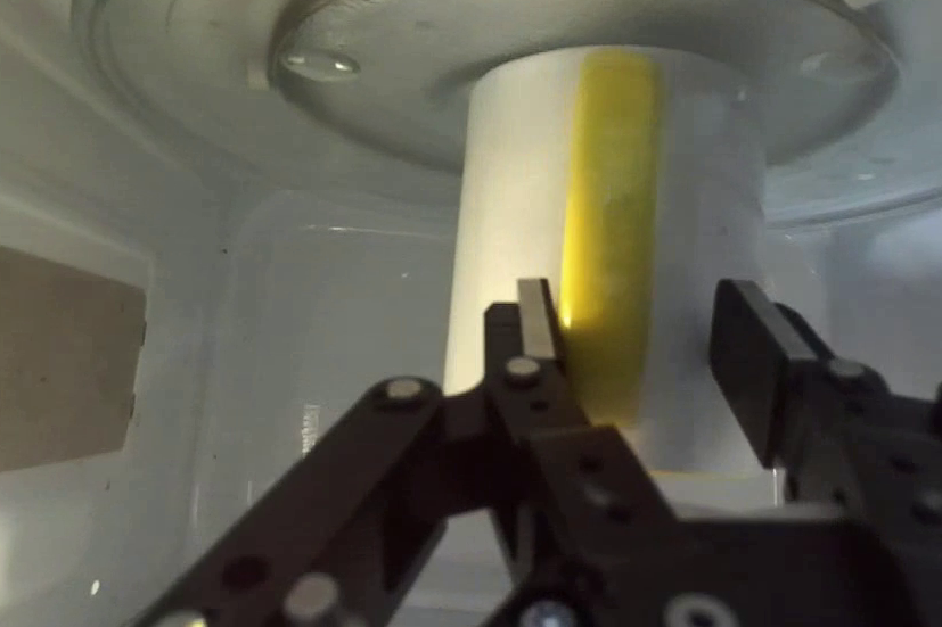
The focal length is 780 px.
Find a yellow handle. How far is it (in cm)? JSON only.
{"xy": [607, 271], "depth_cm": 16.7}
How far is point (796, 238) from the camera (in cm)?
34.9
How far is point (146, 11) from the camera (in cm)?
18.2
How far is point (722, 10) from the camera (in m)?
0.173
